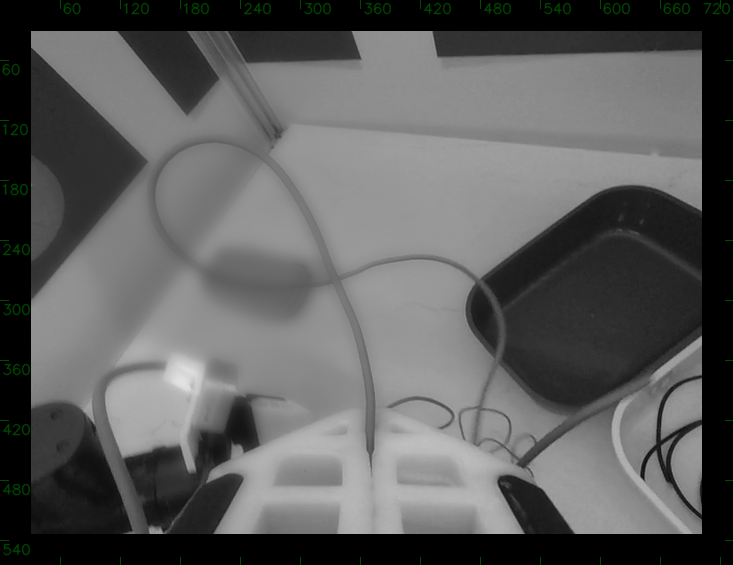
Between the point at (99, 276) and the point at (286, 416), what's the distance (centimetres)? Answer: 45.6 cm
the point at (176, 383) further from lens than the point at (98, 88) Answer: No
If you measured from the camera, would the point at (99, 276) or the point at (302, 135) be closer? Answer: The point at (99, 276)
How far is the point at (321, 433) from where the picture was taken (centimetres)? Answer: 7.8 cm
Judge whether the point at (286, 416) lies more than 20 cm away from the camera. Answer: Yes
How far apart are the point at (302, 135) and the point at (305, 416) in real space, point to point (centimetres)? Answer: 57.1 cm
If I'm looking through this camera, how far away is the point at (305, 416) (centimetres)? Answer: 39.4 cm
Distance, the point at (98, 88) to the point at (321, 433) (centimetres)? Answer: 70.2 cm
